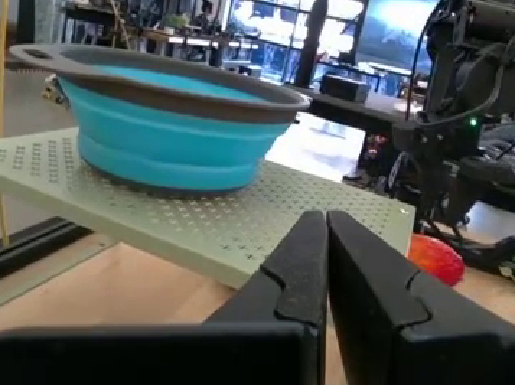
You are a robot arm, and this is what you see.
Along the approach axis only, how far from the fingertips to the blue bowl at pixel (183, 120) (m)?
The blue bowl at pixel (183, 120): 0.178 metres.
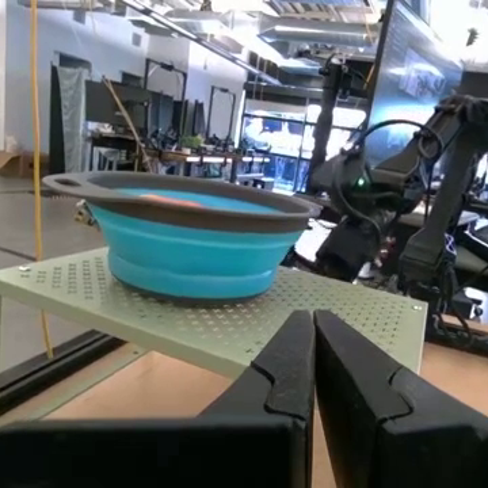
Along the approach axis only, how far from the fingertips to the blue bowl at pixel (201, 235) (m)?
The blue bowl at pixel (201, 235): 0.180 metres.
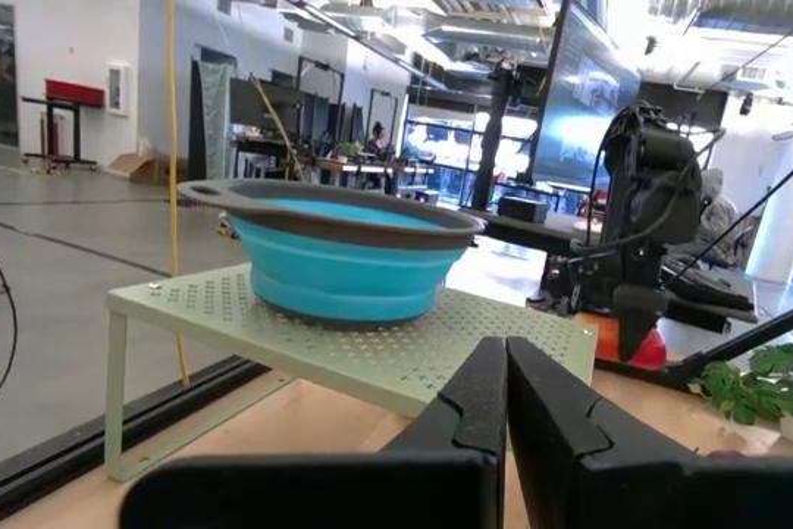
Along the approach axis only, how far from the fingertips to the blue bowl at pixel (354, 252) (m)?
The blue bowl at pixel (354, 252): 0.177 metres.
